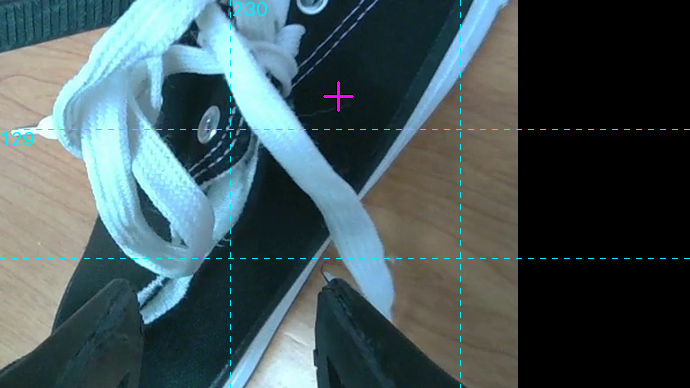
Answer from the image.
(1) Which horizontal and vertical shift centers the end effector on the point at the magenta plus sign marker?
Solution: Right by 3.0 cm; up by 2.9 cm.
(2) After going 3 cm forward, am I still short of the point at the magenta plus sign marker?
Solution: Yep.
